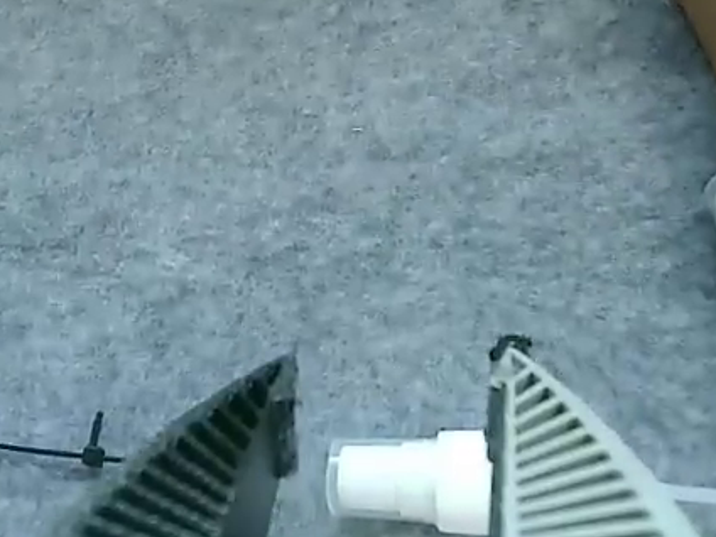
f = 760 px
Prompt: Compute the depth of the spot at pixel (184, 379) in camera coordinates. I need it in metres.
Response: Around 0.200 metres.

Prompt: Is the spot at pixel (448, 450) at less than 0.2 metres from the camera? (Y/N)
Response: Y.

